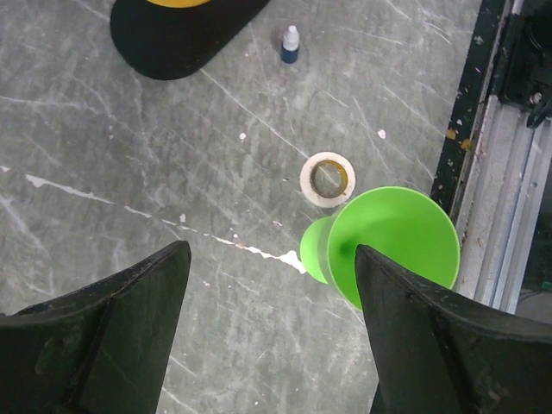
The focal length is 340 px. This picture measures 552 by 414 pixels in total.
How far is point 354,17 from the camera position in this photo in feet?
1.324

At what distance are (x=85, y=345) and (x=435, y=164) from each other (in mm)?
395

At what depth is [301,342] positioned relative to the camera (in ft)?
1.171

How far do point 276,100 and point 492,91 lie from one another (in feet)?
0.858

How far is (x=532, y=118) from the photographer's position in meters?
0.393

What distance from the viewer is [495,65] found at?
1.344ft

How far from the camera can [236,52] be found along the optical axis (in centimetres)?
39.1

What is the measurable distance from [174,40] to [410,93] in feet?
0.911

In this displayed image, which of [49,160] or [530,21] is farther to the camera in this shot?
[530,21]

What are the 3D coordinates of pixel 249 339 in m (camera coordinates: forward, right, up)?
(0.355, -0.027, -0.137)

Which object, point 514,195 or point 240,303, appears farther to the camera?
point 514,195

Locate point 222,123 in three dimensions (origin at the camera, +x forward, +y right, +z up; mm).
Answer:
(380, -59, 96)

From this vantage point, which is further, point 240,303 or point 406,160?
point 406,160

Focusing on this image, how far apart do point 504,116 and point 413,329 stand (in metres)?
0.411

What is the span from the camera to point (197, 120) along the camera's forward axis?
37.9cm

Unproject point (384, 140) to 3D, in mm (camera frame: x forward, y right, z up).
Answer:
(387, 125, 79)

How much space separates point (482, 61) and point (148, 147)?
1.379 feet

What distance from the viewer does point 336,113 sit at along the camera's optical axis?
38.8 centimetres

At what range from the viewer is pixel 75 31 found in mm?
384

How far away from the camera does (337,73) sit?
0.394 m

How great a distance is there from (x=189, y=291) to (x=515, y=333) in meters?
0.329
